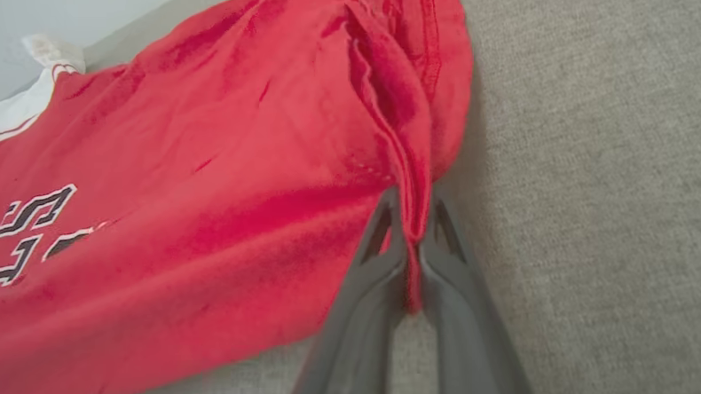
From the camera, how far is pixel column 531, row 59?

It's 14.8 cm away.

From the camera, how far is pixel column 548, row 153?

It's 12.7 cm away.

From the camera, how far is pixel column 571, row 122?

It's 12.7 cm away.

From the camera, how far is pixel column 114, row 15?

It's 70.1 cm away.

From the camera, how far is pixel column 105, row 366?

It's 16.9 cm away.

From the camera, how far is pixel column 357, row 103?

It's 13.6 cm away.

